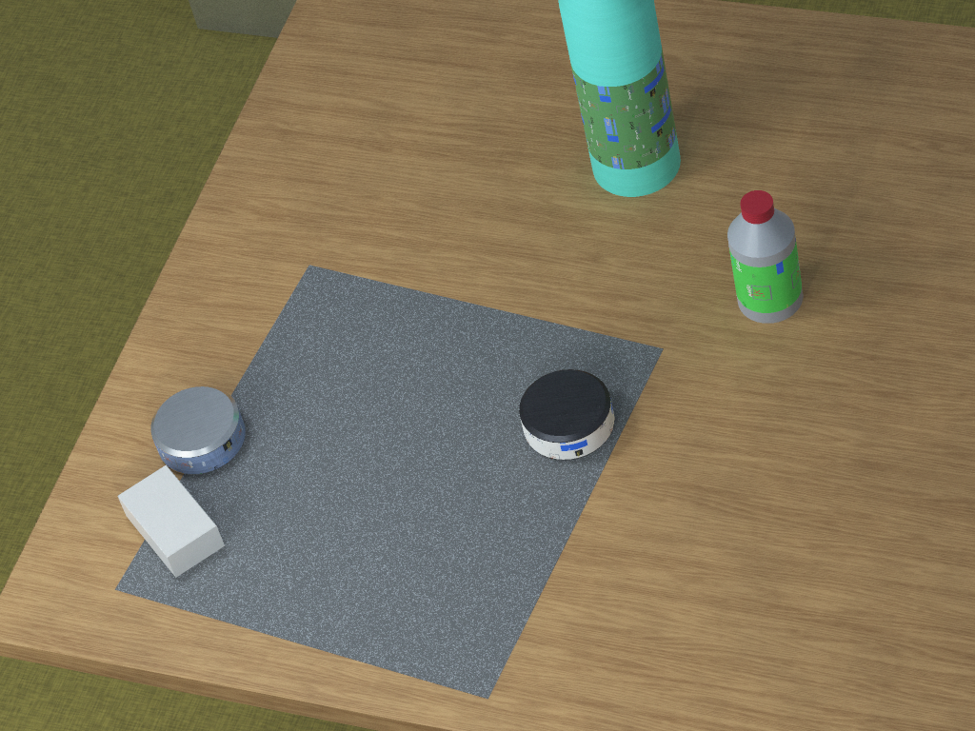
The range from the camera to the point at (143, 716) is 368 centimeters.
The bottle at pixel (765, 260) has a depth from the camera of 267 centimeters.
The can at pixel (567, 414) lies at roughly 267 centimeters from the camera.
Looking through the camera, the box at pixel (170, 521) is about 267 centimeters away.
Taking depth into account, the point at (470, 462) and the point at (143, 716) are 113 centimeters apart.
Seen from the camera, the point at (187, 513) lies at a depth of 267 centimeters.
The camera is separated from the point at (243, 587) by 265 centimeters.
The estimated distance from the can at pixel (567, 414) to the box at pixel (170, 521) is 37 centimeters.
